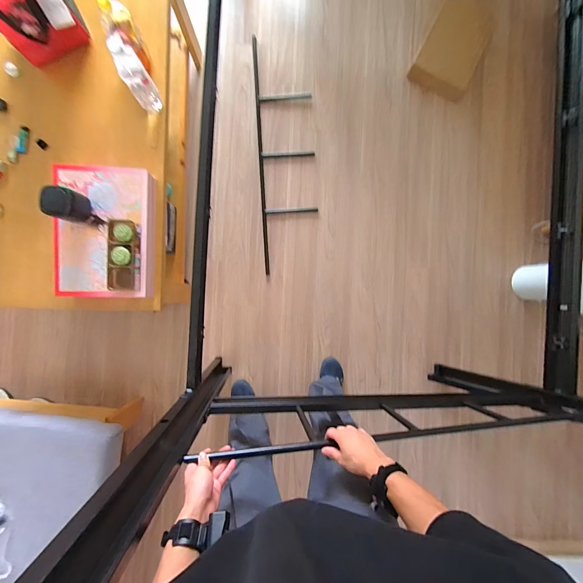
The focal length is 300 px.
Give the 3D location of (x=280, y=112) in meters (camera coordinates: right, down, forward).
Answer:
(-0.050, -0.847, 1.439)

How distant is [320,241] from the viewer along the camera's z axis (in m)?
1.436

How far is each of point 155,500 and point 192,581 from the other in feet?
0.689

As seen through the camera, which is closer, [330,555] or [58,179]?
[330,555]

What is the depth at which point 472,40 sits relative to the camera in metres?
1.361

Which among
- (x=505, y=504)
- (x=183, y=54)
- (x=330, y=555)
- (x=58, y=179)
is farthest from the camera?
(x=505, y=504)

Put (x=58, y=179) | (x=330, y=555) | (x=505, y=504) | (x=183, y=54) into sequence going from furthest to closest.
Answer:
(x=505, y=504)
(x=183, y=54)
(x=58, y=179)
(x=330, y=555)

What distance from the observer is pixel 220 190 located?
1.431 metres

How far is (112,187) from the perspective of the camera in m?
0.871

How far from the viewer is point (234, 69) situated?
1.430 meters

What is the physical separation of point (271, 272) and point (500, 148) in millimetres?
1279

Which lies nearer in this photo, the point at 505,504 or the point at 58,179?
the point at 58,179

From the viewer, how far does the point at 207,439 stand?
55.67 inches

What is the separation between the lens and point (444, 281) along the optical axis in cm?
144.5

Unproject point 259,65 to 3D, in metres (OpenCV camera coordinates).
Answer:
(-0.149, -1.056, 1.427)

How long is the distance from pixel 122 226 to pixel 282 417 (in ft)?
3.405

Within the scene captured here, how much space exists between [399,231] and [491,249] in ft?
1.506

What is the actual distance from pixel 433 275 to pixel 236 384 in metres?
1.049

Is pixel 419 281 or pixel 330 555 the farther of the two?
pixel 419 281

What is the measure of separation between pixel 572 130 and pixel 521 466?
55.54 inches

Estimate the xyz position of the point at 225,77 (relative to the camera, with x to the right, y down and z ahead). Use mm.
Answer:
(-312, -1006, 1433)

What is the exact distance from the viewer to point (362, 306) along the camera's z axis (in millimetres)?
1425

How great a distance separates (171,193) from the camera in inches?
51.19
